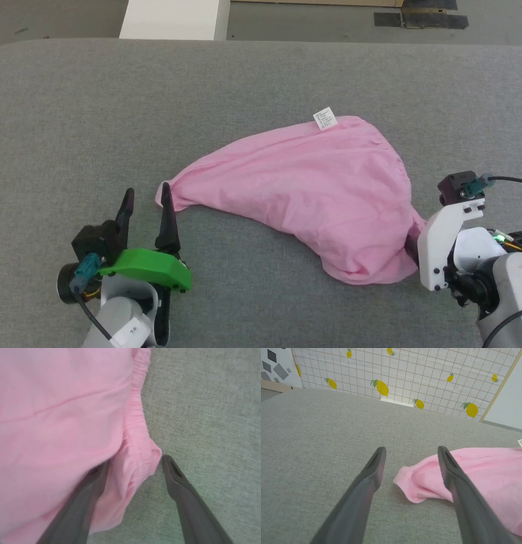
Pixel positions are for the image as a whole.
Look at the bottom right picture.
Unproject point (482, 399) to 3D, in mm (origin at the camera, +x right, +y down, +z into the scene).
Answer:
(533, -276, 718)

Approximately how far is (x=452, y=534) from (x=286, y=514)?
0.17 m

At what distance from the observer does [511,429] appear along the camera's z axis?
957 mm

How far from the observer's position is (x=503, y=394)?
0.83 metres

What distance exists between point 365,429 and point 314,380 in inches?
34.79

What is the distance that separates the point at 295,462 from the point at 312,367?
904 mm

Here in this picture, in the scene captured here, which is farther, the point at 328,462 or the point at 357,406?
the point at 357,406

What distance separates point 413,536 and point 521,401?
1.22m

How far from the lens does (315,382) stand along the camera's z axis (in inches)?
35.62

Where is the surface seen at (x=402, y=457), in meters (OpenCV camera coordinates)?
(0.017, 0.018, 0.208)

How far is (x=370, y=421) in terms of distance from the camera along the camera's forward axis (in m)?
0.27

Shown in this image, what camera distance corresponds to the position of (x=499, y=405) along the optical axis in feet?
2.88

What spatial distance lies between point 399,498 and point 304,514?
0.10 m

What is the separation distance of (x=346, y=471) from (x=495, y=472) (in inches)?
8.50

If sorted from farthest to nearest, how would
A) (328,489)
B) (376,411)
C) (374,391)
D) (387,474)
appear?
(374,391) > (376,411) > (387,474) > (328,489)

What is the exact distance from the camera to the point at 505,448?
226 mm

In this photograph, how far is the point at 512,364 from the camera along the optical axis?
1.880ft

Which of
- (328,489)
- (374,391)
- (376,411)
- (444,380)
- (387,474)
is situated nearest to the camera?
(328,489)

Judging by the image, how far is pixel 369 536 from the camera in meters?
0.14

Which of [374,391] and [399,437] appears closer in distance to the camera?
[399,437]

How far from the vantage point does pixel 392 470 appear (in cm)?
18.9

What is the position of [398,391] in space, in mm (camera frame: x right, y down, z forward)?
(42, -341, 815)
